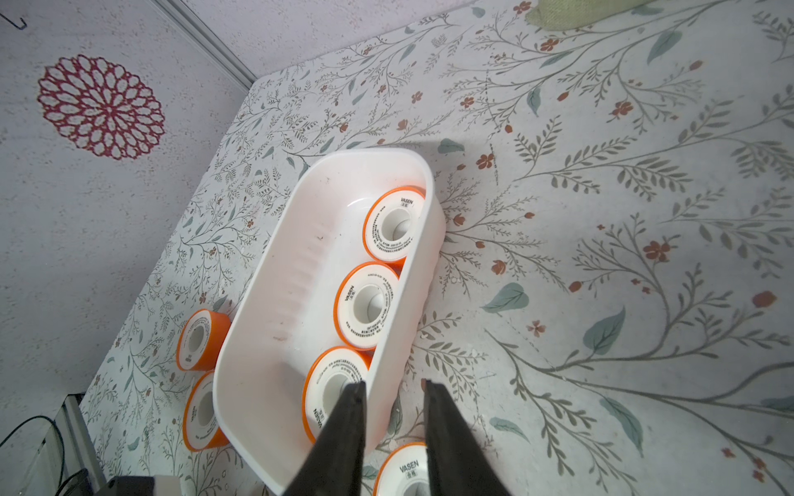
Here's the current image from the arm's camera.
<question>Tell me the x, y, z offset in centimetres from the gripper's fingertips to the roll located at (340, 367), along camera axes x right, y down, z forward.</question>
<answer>(-4.5, 4.7, 13.7)</answer>
